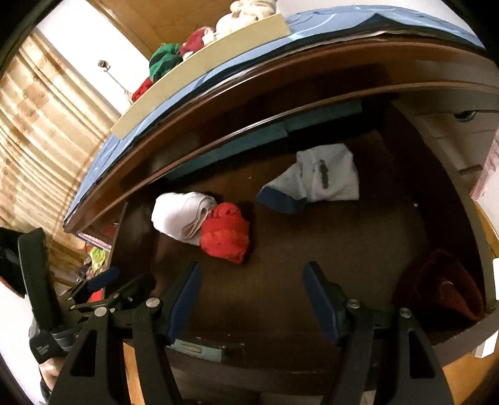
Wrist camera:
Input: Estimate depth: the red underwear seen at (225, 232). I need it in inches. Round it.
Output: 8 in
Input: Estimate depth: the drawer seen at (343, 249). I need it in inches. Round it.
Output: 7 in
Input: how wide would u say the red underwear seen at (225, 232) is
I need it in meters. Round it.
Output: 0.06 m
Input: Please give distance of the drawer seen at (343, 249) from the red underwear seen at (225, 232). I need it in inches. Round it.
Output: 5 in
